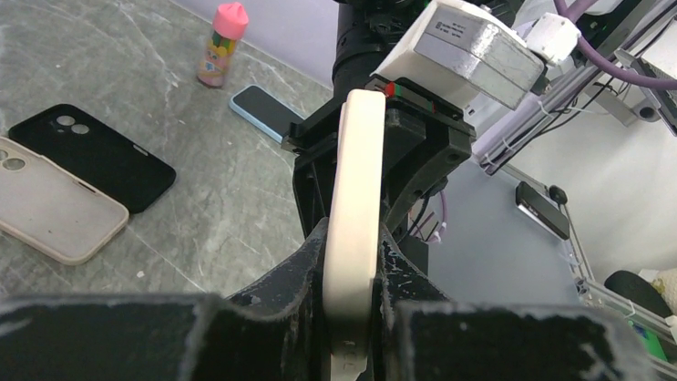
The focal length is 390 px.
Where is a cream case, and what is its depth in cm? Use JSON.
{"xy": [51, 211], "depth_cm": 37.5}
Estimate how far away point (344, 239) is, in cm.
9.2
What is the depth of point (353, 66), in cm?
23.6
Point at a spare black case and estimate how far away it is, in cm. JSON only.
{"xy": [93, 156], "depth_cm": 43.0}
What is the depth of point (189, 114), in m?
0.547
